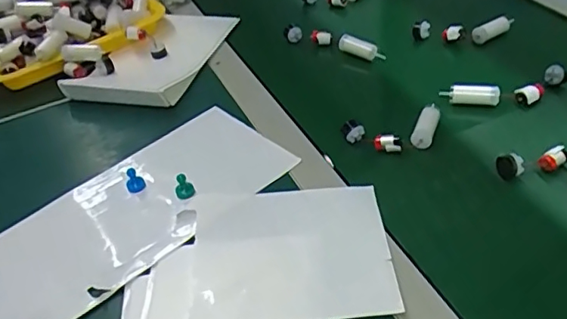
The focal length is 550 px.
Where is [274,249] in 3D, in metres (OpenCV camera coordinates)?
(-0.008, 0.078, 0.480)

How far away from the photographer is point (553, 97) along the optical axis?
619 millimetres

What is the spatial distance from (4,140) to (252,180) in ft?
1.311

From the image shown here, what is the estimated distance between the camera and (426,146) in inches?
22.61

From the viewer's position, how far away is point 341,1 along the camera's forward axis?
846mm

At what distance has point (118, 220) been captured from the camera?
1.777ft

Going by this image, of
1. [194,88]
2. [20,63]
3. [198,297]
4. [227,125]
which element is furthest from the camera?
[20,63]

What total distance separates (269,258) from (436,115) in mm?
257

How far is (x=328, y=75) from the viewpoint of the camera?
2.495ft

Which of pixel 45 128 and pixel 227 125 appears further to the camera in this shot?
pixel 45 128

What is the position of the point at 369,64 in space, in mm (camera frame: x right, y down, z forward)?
(117, -130, 751)

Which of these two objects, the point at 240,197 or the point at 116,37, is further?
the point at 116,37

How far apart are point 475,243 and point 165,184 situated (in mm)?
315

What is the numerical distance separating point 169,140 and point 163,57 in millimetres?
191

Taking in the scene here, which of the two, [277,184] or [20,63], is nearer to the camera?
[277,184]

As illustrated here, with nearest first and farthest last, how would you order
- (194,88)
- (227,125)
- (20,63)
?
(227,125) < (194,88) < (20,63)

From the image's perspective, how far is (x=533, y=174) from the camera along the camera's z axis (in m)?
0.531

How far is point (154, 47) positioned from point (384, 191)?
0.412 metres

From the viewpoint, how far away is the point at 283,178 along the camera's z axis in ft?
1.838

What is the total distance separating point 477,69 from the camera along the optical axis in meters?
0.734

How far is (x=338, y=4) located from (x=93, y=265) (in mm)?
550

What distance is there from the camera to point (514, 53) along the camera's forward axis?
0.725 meters

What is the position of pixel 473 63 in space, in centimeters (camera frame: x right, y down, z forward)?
(25.3, -12.7, 73.2)
